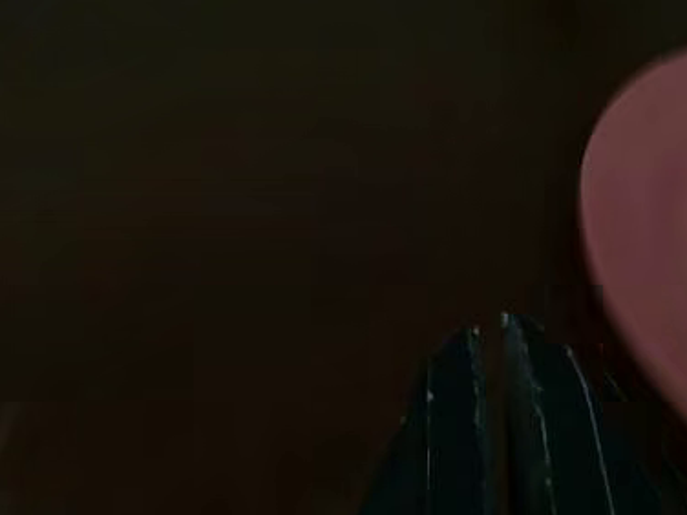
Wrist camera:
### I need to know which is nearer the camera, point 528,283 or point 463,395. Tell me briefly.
The nearer one is point 463,395.

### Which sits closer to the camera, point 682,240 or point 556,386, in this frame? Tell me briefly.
Point 556,386, it seems.

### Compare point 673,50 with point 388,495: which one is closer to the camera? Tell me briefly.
Point 388,495 is nearer.

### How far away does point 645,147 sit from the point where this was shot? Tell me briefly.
About 239 millimeters.

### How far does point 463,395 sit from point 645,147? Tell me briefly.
Roughly 185 millimeters in a straight line.

